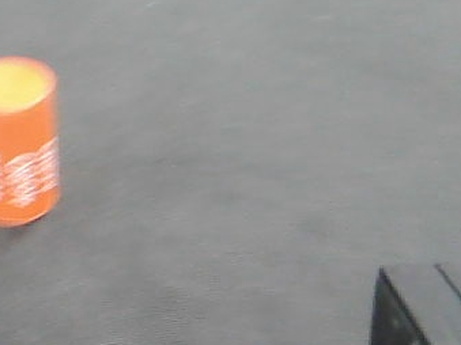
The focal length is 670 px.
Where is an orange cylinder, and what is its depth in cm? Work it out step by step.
Position in the image: (6, 97)
Opposite edges: (4, 57), (9, 226)
Size in pixels = √((9 − 4)² + (226 − 57)²) = 169 px
Real size ≈ 8.9 cm
Depth = focal length × real size / size in pixels = 670 × 8.9 / 169 = 35.3 cm
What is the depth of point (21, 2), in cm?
55.4
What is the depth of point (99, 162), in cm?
40.4
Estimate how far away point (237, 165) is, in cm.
41.1
